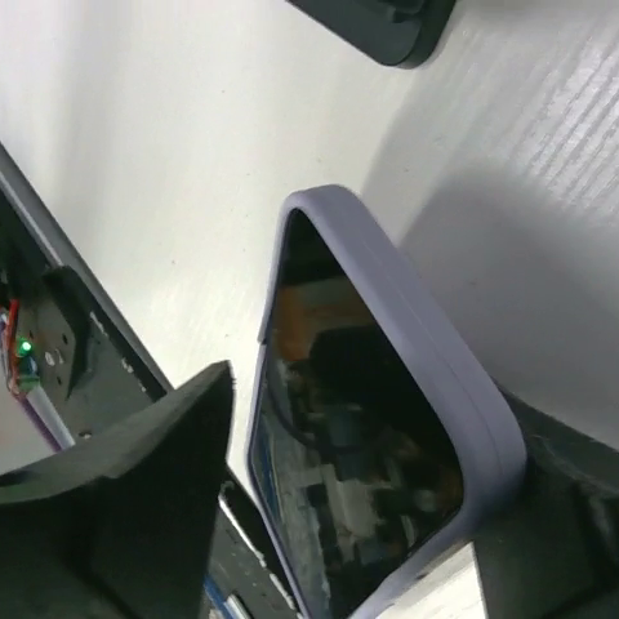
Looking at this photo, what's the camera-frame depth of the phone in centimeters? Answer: 10.9 centimetres
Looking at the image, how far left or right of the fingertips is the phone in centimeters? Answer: Right by 1.0 centimetres
